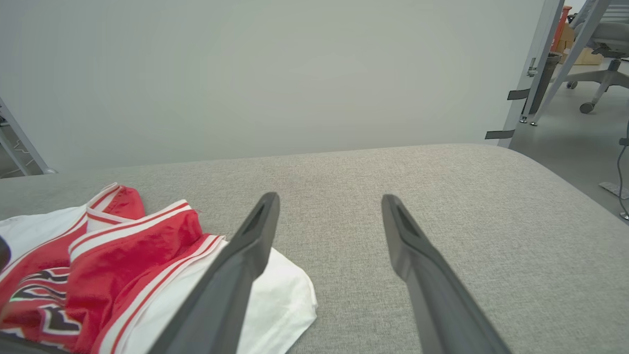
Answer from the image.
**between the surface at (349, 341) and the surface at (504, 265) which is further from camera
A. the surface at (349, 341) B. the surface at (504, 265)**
B

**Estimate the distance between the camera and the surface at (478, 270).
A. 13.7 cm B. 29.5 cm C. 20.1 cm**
C

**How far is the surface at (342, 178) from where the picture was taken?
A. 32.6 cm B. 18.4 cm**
A

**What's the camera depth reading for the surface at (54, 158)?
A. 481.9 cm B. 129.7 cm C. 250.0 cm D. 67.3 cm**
D

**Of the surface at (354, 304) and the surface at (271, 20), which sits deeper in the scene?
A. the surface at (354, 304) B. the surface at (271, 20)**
B

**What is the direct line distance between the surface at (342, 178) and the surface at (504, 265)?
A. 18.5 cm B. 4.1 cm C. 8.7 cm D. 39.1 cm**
A

